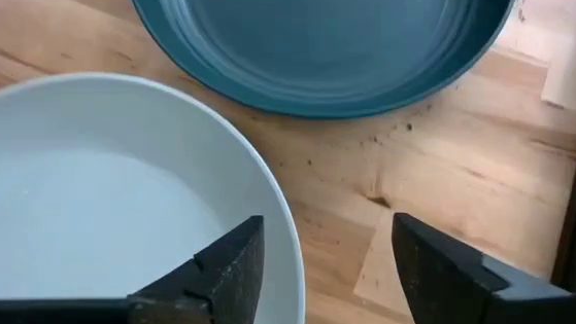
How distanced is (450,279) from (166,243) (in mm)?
134

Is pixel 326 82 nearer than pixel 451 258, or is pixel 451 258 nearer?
pixel 451 258

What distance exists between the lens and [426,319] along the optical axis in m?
0.080

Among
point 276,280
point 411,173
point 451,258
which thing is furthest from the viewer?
point 411,173

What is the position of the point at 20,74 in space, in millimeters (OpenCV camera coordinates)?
(-148, -48, 188)

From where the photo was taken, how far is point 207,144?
16.1 centimetres

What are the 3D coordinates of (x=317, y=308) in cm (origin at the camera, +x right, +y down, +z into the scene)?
(1.4, 7.0, 15.6)

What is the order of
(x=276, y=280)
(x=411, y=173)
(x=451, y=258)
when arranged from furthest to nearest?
(x=411, y=173)
(x=276, y=280)
(x=451, y=258)

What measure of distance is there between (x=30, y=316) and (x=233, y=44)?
171 millimetres

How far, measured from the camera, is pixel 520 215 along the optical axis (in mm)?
163

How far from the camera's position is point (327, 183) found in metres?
0.170

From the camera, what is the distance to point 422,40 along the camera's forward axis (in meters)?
0.180

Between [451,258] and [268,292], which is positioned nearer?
[451,258]

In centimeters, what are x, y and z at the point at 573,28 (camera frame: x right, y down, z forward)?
(16.4, -7.7, 18.6)

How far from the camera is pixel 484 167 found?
0.169m

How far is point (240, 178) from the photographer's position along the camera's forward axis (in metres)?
0.157

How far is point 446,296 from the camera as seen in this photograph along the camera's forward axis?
0.071 metres

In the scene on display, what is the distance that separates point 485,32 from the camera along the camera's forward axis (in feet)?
0.538

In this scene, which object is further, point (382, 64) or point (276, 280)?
point (382, 64)

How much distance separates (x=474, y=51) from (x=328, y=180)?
0.314 feet

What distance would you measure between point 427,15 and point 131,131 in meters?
0.171

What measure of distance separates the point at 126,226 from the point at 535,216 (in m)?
0.205
